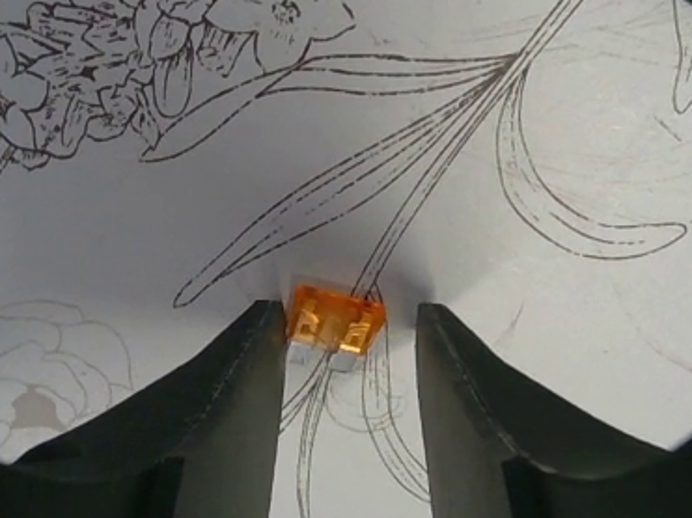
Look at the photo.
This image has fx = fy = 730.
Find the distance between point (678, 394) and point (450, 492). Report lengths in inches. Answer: 3.6
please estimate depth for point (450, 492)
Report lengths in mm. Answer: 99
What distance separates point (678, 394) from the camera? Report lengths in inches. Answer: 6.5
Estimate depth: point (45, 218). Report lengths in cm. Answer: 14.2
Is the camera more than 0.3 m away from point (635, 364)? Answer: no
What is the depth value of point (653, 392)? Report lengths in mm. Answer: 166
